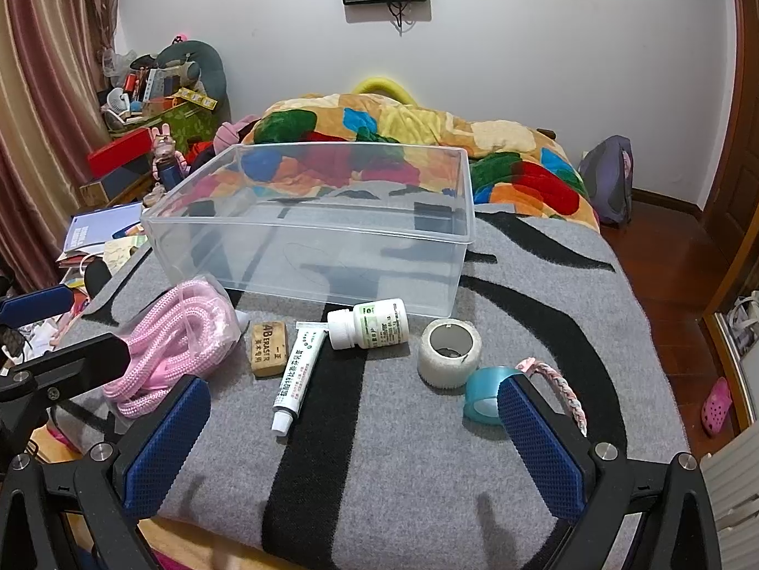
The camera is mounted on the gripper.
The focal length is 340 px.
How wide is the eraser, so I know how far to open the claw?
=> 3 cm
Estimate the distance between the camera and the eraser.
=> 21 cm
In this image, which is closer: the white pill bottle or the blue tape roll?
=> the blue tape roll
What depth does the camera see the white tube at?
=> 19 cm
